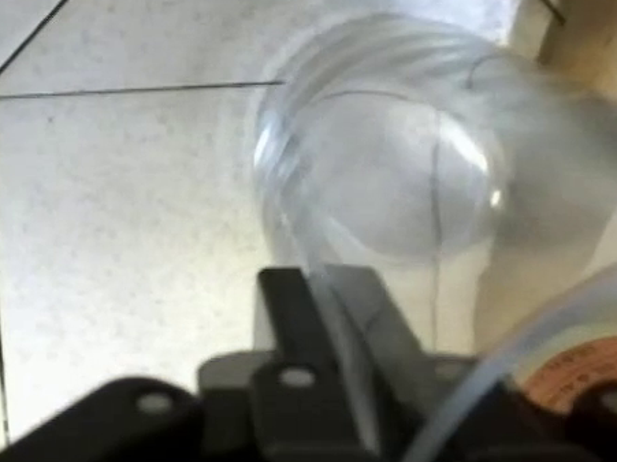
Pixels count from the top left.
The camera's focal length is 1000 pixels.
- Need the closer of point (454, 375) and point (396, 52) to the camera.
Options: point (454, 375) | point (396, 52)
- point (454, 375)
- Would you say point (25, 99) lies more than 10 cm from where the camera is?
Options: Yes | No
- Yes
- Depth to point (78, 75), please.
Options: 10.3 cm | 22.2 cm | 4.8 cm
- 22.2 cm
- Let me know the depth of point (100, 312).
Options: 24.9 cm | 48.2 cm | 179.7 cm | 93.0 cm
- 24.9 cm
- What distance is point (483, 25) from the camera at?
Options: 103.7 cm | 24.4 cm | 50.3 cm
- 24.4 cm
- How much is the distance from point (483, 25) to point (454, 375)?
Options: 13.0 cm | 26.3 cm | 9.2 cm | 18.5 cm
- 13.0 cm
- Tell me the distance between point (412, 52) and point (396, 52).
- 0.4 cm
- What's the z-distance of point (412, 52) from the camera?
Options: 48.2 cm | 23.9 cm
- 23.9 cm
